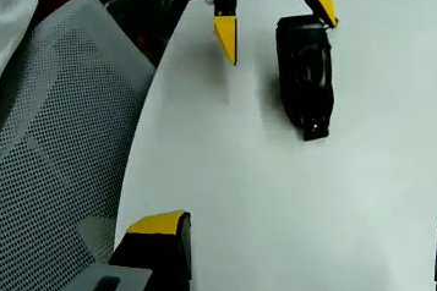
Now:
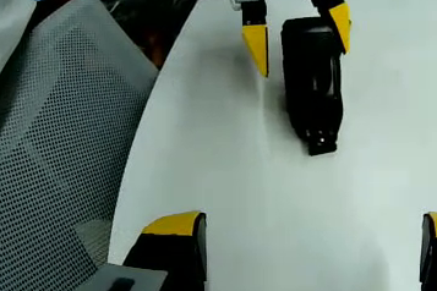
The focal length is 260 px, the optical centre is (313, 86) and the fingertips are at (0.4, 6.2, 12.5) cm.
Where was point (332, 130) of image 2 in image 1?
[324, 116]
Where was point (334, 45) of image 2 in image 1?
[327, 41]
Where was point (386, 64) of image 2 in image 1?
[373, 60]
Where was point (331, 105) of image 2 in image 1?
[323, 93]
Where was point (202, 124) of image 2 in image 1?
[198, 121]
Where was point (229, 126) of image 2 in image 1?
[224, 122]
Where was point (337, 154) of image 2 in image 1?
[329, 139]
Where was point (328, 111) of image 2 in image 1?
[321, 99]
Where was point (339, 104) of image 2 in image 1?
[330, 93]
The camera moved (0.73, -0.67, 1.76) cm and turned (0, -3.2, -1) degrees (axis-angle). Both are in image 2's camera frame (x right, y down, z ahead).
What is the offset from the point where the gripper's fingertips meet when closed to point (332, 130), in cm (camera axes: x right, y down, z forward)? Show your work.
In image 1: (324, 116)
Lens distortion: too large to triangulate
Depth by eye ≈ 21.6 cm
Right of the camera = (x − centre x) × depth ÷ focal length = (332 − 313) × 21.6 ÷ 260 = 1.6 cm
Down from the camera = (y − centre y) × depth ÷ focal length = (130 − 86) × 21.6 ÷ 260 = 3.7 cm
Offset = (right, down, depth) − fingertips = (1.6, 3.7, 21.6) − (0.4, 6.2, 12.5) = (1.2, -2.5, 9.1) cm
Between the fingers? no
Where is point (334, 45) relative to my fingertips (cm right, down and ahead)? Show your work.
In image 1: (327, 41)
Lens distortion: small
Without the rotation = (327, 41) rotated by (0, 3.2, 1) degrees = (342, 41)
Disparity in x = 342 − 334 = 8 px, too small to triangulate
Depth by eye ≈ 20.6 cm
Right of the camera = (x − centre x) × depth ÷ focal length = (334 − 313) × 20.6 ÷ 260 = 1.7 cm
Down from the camera = (y − centre y) × depth ÷ focal length = (45 − 86) × 20.6 ÷ 260 = -3.2 cm
Offset = (right, down, depth) − fingertips = (1.7, -3.2, 20.6) − (0.4, 6.2, 12.5) = (1.3, -9.4, 8.1) cm
Between the fingers? no
